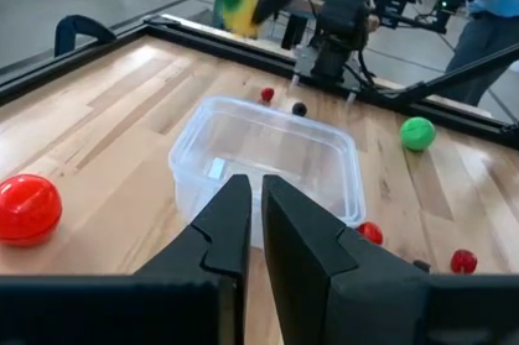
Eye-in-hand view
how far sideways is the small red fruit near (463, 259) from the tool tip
Right: 8.4 in.

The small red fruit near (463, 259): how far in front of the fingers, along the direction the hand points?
8.5 in.

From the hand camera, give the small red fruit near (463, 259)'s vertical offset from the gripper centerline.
Down: 7.6 in.

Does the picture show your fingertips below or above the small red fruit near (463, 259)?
Above.

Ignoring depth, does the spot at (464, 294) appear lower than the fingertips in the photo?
Yes.

